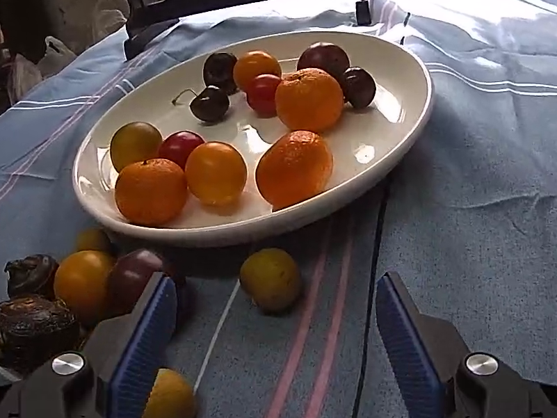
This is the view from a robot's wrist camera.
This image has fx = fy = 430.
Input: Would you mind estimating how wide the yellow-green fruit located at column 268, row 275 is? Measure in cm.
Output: My estimate is 2.5 centimetres.
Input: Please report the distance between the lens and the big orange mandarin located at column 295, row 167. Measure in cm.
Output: Looks like 21.6 centimetres.
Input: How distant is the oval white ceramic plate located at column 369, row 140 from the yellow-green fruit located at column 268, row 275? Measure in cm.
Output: roughly 12.5 centimetres
